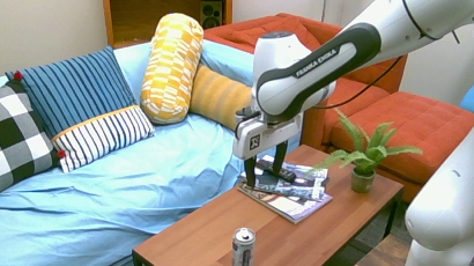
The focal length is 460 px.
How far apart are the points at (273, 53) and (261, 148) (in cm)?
21.4
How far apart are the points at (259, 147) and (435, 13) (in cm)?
45.0
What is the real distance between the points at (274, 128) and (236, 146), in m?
0.105
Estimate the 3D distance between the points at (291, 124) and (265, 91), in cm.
24.6
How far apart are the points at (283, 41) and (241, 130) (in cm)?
19.7
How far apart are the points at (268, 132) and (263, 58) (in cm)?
17.2
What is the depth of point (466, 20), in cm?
67.0
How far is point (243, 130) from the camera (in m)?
0.975
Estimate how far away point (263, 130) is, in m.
1.005
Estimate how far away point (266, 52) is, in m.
0.910
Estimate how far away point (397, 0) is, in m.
0.693
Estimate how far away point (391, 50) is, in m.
0.724
